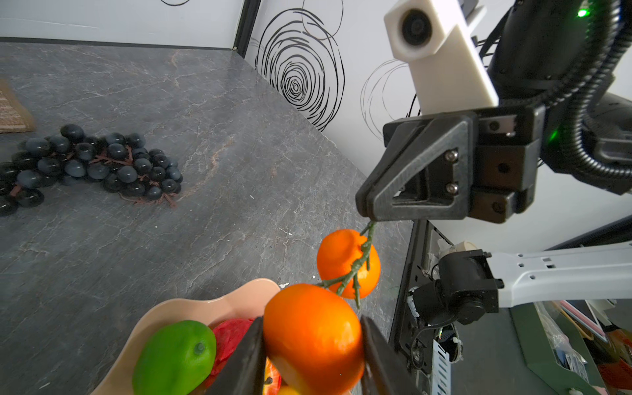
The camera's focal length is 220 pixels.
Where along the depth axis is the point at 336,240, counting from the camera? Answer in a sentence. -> From where the picture was taken, the point at 336,240 is about 15.2 cm away.
